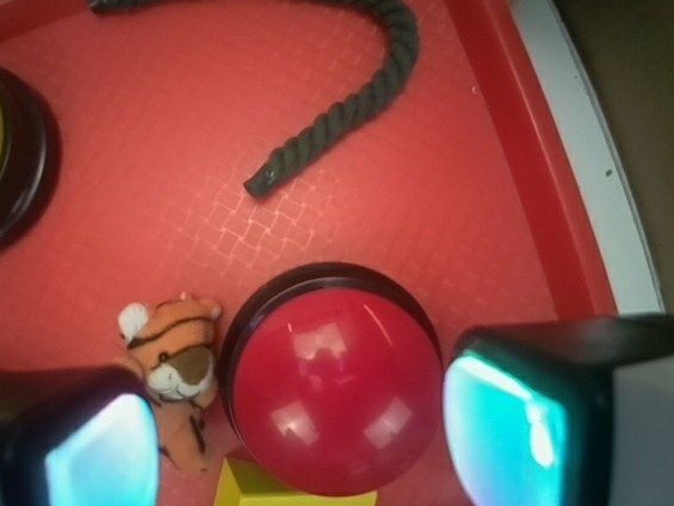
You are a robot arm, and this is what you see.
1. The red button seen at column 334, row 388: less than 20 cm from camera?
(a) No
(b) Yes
(b)
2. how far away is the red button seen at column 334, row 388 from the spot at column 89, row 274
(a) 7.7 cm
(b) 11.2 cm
(b)
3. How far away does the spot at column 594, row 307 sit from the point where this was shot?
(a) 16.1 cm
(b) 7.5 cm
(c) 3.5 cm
(a)
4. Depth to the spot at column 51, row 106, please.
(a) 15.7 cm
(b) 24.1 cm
(a)
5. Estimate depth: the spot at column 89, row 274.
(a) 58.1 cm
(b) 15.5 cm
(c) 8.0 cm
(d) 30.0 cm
(b)
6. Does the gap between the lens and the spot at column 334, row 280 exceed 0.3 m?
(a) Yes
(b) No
(b)
